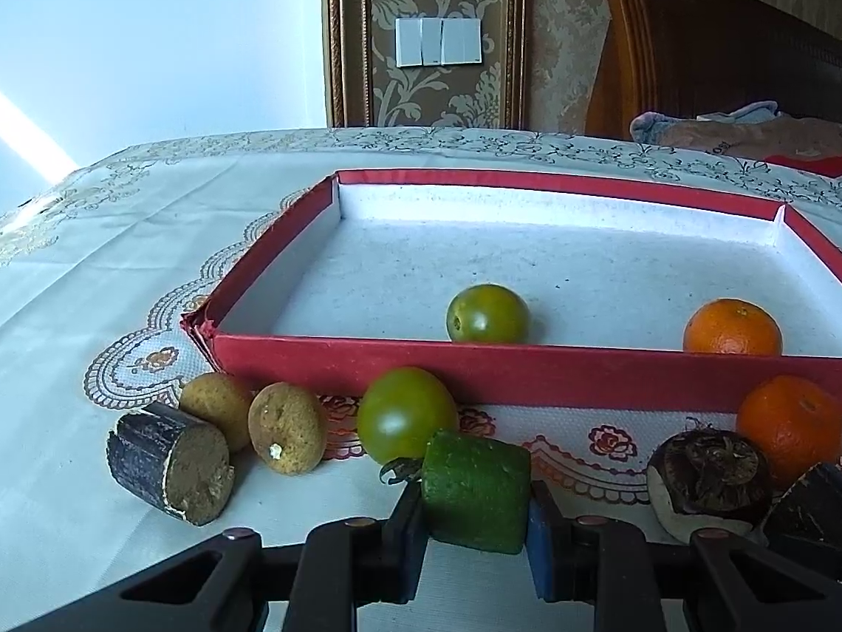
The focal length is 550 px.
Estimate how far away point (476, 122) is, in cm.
101.2
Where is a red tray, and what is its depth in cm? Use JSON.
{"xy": [555, 378], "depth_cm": 19.9}
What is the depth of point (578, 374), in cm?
19.7
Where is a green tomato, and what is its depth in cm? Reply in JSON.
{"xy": [489, 313], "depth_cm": 21.5}
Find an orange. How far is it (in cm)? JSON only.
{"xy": [733, 328], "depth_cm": 20.3}
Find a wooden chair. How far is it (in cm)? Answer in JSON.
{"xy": [718, 64], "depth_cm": 123.4}
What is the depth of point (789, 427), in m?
0.167
